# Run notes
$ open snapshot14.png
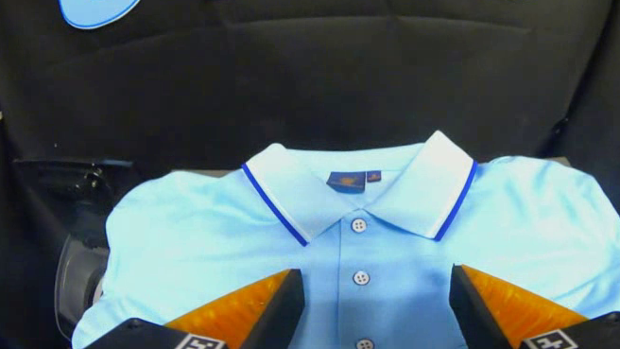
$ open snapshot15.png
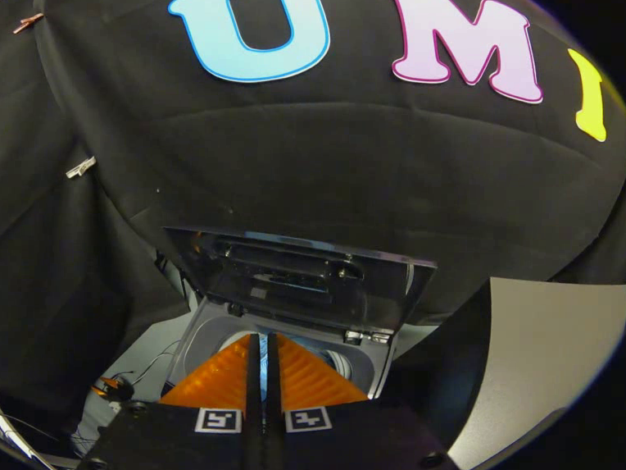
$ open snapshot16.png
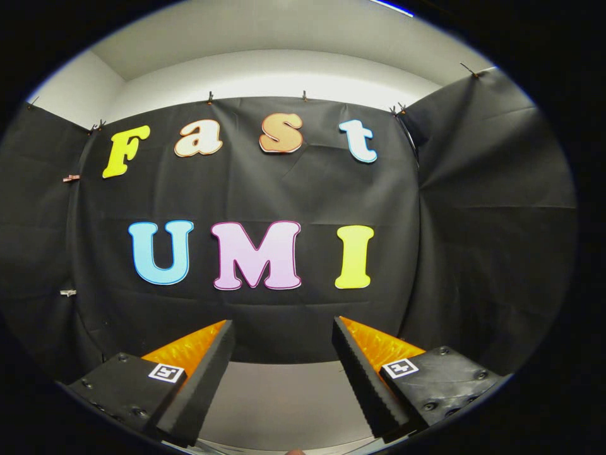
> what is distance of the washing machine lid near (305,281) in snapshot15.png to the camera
32 cm
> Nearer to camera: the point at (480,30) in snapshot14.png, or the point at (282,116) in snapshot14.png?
The point at (480,30) in snapshot14.png
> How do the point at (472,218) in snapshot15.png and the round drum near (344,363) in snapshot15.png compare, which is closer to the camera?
The round drum near (344,363) in snapshot15.png
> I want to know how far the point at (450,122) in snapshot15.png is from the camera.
46 cm
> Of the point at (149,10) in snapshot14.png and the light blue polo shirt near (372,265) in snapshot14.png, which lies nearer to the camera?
The light blue polo shirt near (372,265) in snapshot14.png
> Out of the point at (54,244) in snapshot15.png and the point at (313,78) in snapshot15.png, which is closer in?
The point at (313,78) in snapshot15.png
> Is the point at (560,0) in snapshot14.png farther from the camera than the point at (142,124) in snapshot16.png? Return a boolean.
False
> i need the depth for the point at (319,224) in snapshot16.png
83 cm
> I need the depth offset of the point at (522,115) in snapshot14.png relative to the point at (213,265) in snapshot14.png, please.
43 cm
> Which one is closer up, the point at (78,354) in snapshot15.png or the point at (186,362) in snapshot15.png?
The point at (186,362) in snapshot15.png
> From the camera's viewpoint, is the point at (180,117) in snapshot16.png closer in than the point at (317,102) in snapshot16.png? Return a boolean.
True
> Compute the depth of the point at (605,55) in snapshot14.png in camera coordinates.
40 cm
